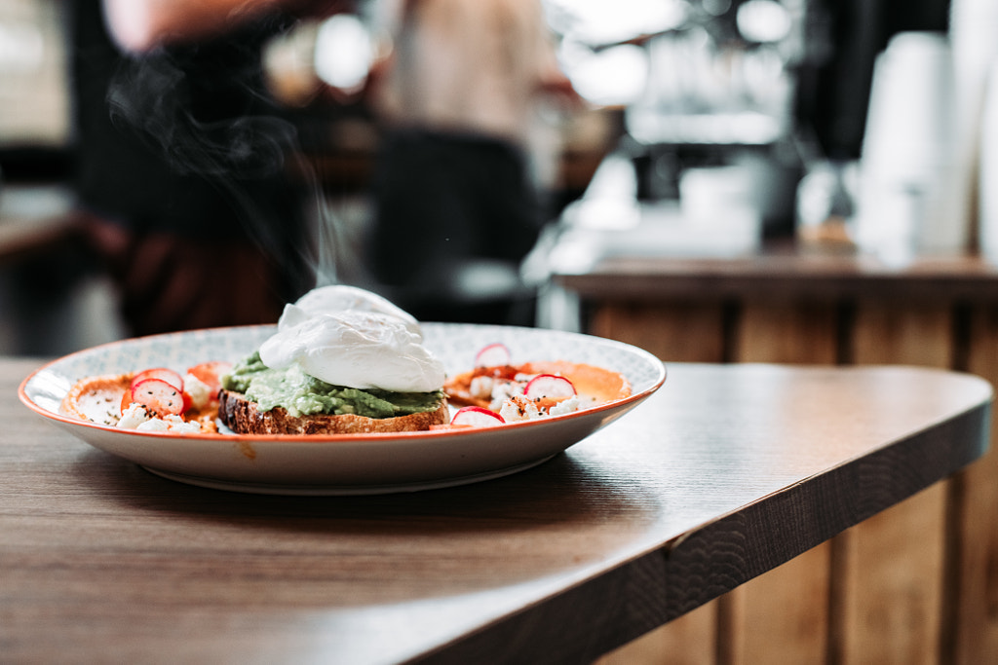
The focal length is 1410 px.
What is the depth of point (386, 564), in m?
0.512
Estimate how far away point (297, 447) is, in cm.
53.2
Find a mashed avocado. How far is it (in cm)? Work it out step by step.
Position in the image: (320, 393)
Endpoints: (221, 380), (435, 410)
Span in pixels = sqrt((435 - 221)**2 + (410 - 380)**2) = 216 px
Real span ~ 9.2 cm
Distance from the camera = focal length * real span / span in pixels = 1410 * 9.2 / 216 = 60.1 cm
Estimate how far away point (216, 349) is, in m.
0.761
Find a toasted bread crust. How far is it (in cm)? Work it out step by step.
Position in the image: (317, 422)
Endpoints: (218, 416), (446, 422)
Span in pixels = sqrt((446 - 218)**2 + (422 - 416)**2) = 228 px
Real span ~ 9.6 cm
Distance from the camera = focal length * real span / span in pixels = 1410 * 9.6 / 228 = 59.4 cm
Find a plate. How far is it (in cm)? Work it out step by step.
Position in the image: (342, 453)
Endpoints: (38, 413), (662, 383)
Span in pixels = sqrt((662 - 38)**2 + (413 - 383)**2) = 625 px
Real span ~ 25.1 cm
Distance from the camera = focal length * real span / span in pixels = 1410 * 25.1 / 625 = 56.6 cm
